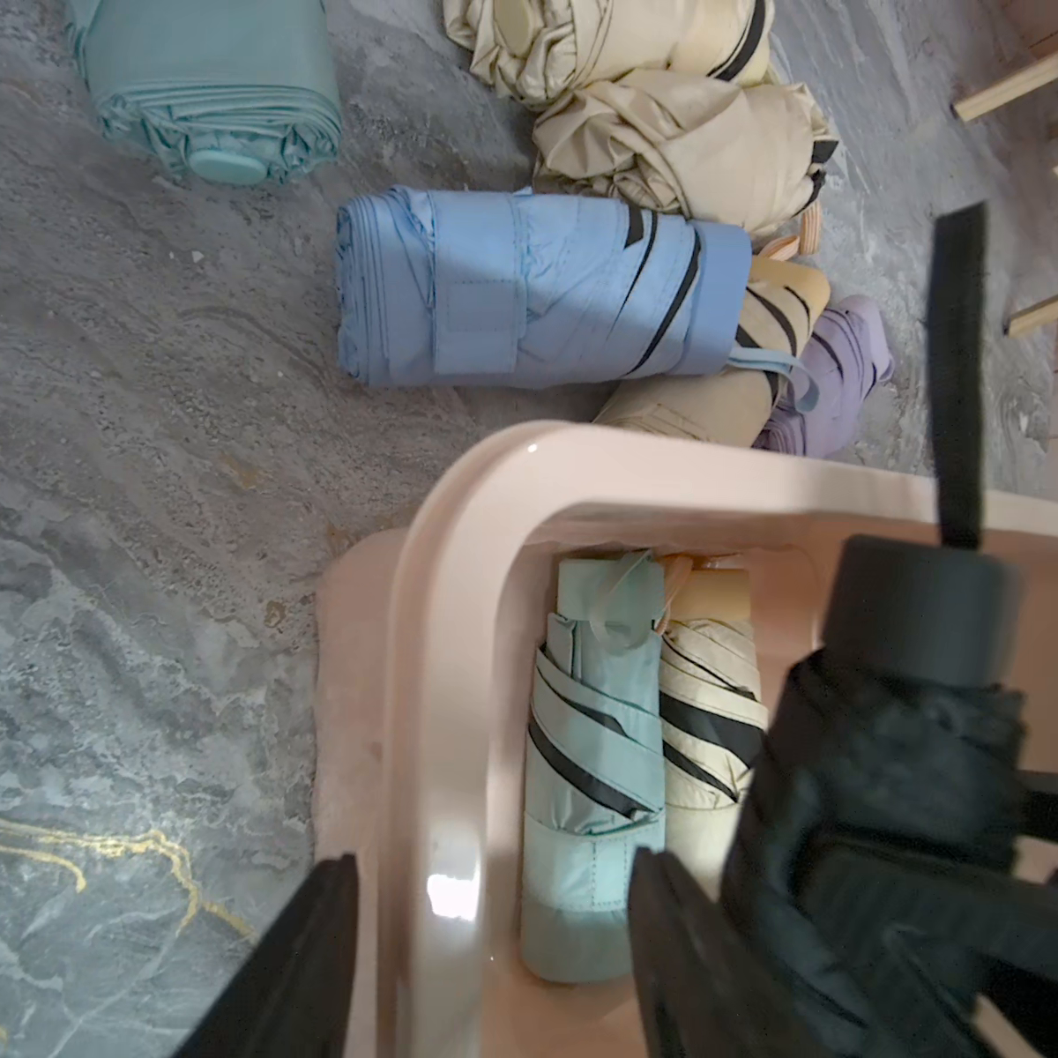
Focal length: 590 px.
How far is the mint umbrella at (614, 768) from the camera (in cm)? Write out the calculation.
Real span: about 4.8 cm
Edges: (525, 765), (665, 770)
Apparent span = sqrt((665 - 525)^2 + (770 - 765)^2) = 140 px
Distance = focal length * real span / apparent span = 590 * 4.8 / 140 = 20.2 cm
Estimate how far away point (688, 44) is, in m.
0.232
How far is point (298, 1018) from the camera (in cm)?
6.6
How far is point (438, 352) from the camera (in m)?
0.193
